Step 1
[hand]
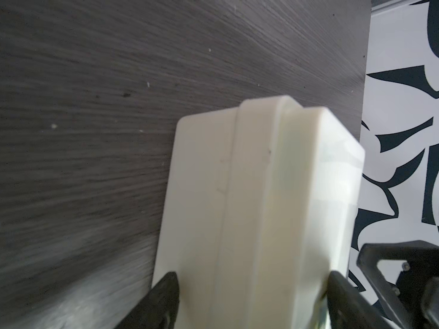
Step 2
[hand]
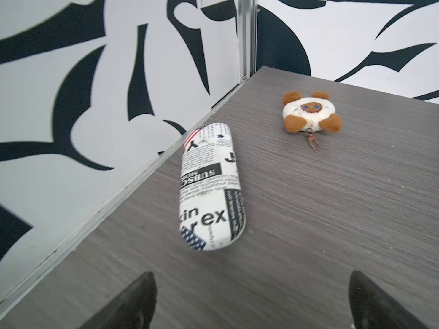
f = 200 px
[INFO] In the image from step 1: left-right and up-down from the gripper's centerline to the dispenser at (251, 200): right: 0.001 m, up: 0.045 m
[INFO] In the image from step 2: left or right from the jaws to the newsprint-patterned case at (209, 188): left
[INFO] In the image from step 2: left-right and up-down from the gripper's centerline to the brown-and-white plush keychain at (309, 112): right: 0.085 m, up: 0.032 m
